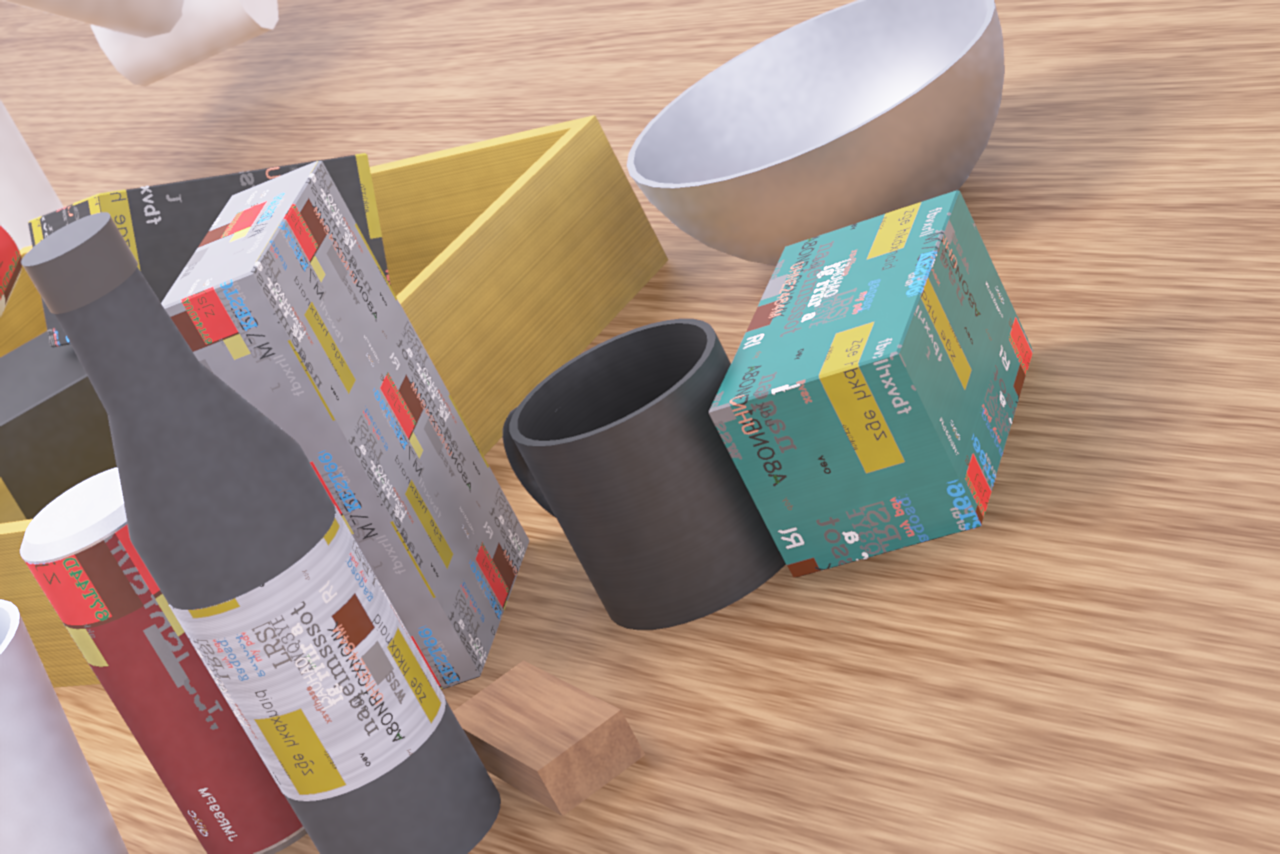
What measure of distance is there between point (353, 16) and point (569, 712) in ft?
3.767

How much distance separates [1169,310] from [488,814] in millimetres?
308

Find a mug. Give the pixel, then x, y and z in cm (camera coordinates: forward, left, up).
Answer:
(644, 475), at (103.5, -0.1, -1.6)

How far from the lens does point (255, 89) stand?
2.019m

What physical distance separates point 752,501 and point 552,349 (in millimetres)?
280

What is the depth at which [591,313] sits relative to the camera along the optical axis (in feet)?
4.388

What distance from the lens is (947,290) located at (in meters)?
1.055

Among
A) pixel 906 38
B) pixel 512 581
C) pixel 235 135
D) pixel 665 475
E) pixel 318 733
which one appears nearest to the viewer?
pixel 318 733

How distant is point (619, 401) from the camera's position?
110.5 centimetres

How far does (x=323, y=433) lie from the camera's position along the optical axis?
3.470 feet

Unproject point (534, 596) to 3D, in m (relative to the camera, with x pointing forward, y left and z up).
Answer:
(1.134, 0.039, -0.062)

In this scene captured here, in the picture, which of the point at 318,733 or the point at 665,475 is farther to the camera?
the point at 665,475

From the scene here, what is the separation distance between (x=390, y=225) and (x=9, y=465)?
212mm

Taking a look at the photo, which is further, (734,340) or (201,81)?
(201,81)

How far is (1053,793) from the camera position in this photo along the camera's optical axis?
0.863 meters

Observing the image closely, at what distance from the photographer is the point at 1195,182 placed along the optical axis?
1189 mm

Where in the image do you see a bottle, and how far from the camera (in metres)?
(265, 574), 0.941 metres

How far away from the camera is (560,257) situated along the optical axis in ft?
4.351

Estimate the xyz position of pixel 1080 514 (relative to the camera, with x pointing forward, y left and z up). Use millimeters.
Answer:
(998, -142, -28)
